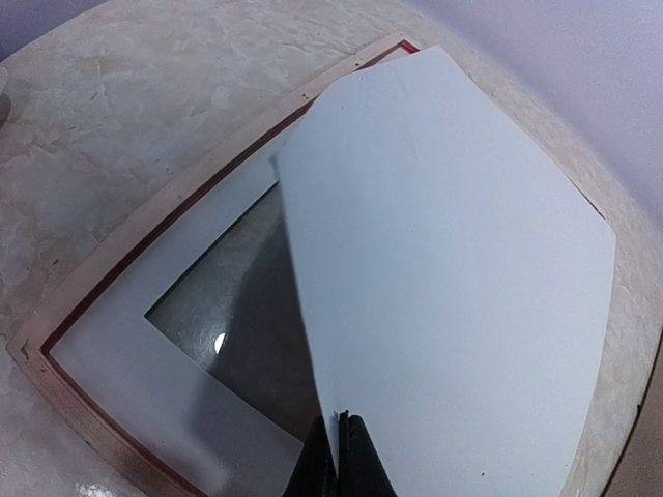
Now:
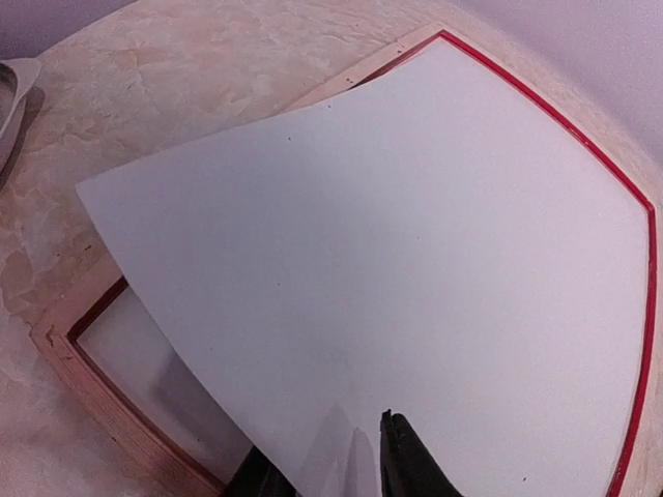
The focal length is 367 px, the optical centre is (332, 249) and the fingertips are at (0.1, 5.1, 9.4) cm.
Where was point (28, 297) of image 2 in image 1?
[2, 310]
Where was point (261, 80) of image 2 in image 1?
[220, 92]
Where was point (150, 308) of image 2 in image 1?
[117, 322]
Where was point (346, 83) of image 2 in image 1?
[302, 99]
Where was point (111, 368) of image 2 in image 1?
[83, 378]
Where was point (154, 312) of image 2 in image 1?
[120, 327]
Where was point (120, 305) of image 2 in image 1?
[89, 319]
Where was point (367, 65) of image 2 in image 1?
[324, 80]
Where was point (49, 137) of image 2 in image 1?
[16, 148]
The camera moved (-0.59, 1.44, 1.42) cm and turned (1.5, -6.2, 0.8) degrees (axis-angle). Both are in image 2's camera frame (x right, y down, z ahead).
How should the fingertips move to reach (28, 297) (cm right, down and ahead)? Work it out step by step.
In image 1: (2, 310)
Lens distortion: too large to triangulate
Depth ~ 14.3 cm
Right of the camera ~ -15.8 cm
Down from the camera ~ 2.5 cm
Offset = (right, down, depth) - fingertips = (-15.8, 2.5, 14.3) - (0.1, 5.1, 9.4) = (-15.9, -2.6, 4.9) cm
Would the fingertips close on that exact spot? no
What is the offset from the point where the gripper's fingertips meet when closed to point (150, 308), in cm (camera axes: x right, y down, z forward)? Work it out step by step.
In image 1: (117, 322)
Lens distortion: too large to triangulate
Depth ~ 14.3 cm
Right of the camera ~ -7.8 cm
Down from the camera ~ 2.5 cm
Offset = (right, down, depth) - fingertips = (-7.8, 2.5, 14.3) - (0.1, 5.1, 9.4) = (-7.9, -2.6, 4.9) cm
Would the fingertips close on that exact spot? no
